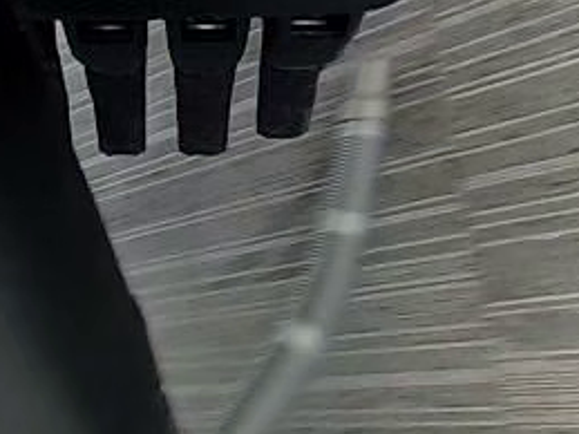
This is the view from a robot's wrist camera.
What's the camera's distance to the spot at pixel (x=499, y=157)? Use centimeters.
It's about 67.5 cm away.
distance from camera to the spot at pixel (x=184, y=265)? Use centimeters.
The depth is 83.2 cm.
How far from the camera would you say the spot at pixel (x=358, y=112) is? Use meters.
Somewhere near 0.720 m.
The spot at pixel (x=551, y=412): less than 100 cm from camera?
yes
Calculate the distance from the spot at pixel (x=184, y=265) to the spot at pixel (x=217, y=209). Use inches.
approx 3.3 in
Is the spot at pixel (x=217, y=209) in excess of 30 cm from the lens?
yes
